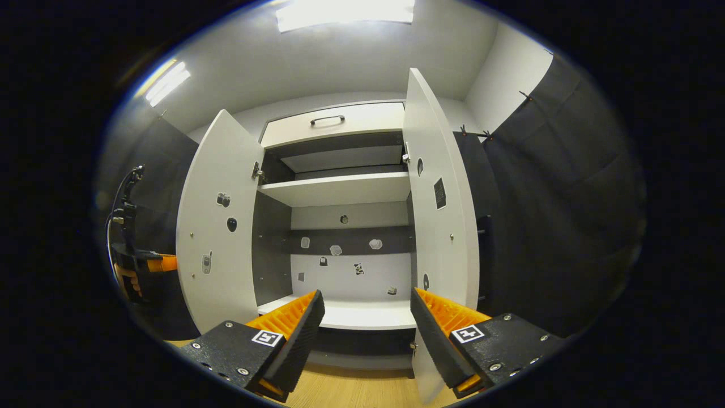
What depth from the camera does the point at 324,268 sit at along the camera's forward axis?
63.5 cm

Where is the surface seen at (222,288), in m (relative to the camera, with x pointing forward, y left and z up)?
(0.265, 0.306, -0.195)

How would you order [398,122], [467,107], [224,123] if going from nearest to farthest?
[224,123] < [398,122] < [467,107]

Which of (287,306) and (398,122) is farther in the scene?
(398,122)

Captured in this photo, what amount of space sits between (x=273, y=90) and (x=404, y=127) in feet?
6.55

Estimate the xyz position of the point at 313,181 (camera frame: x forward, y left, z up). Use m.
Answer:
(0.471, 0.136, 0.084)

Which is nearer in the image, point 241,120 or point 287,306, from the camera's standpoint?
point 287,306

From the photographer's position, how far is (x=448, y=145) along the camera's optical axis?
0.558ft

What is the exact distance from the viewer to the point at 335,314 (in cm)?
43.0

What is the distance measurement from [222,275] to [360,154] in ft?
1.88

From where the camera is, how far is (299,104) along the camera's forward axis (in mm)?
1605

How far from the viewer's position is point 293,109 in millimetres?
1587

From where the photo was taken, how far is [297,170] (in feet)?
2.25

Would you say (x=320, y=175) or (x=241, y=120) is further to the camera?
(x=241, y=120)

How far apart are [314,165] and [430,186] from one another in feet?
1.68

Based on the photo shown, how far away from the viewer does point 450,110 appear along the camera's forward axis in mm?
1454

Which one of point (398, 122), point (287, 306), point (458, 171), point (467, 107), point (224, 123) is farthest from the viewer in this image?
point (467, 107)

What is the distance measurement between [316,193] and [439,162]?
0.42m

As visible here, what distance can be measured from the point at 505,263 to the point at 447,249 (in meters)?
0.77

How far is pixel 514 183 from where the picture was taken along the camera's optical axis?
642 mm

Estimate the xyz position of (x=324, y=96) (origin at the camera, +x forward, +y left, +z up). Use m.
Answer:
(1.628, 0.434, 1.425)

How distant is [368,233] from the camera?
657 millimetres

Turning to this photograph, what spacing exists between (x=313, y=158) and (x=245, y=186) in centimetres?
27.4
